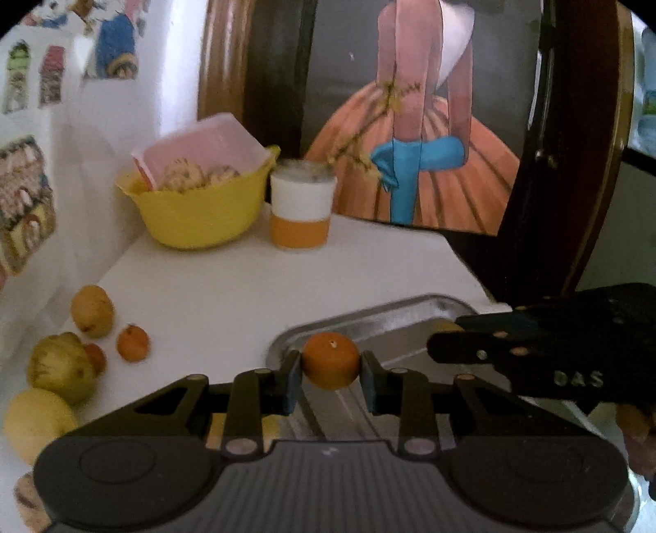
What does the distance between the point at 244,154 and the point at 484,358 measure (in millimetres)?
357

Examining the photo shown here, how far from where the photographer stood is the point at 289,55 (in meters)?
0.522

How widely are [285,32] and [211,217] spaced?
1.666 feet

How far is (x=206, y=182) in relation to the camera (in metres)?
0.302

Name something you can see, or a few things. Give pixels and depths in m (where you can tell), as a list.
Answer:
- greenish-yellow fruit (62,369)
- yellow plastic bowl (197,213): 0.303 m
- shallow silver metal tray (410,320): 0.282 m
- brownish pear-like fruit (92,311): 0.199 m
- stem (374,121)
- large pale yellow fruit (35,422)

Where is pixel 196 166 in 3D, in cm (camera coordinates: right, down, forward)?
(-14.6, -12.8, 29.1)

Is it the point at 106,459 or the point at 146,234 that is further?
the point at 146,234

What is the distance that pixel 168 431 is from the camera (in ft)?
0.195

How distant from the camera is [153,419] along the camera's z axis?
6.4 centimetres

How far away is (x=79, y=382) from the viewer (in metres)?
0.143

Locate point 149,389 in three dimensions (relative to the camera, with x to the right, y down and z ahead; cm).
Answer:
(-13.4, 7.8, 18.7)

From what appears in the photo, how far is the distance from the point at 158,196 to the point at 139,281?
0.321 ft

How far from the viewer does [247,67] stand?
1.238 feet

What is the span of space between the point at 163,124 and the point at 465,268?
53.3 centimetres

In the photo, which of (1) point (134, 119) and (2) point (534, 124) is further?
(2) point (534, 124)

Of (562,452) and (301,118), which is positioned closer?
(562,452)

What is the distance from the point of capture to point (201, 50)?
33.5 cm

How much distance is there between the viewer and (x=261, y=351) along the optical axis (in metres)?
0.239
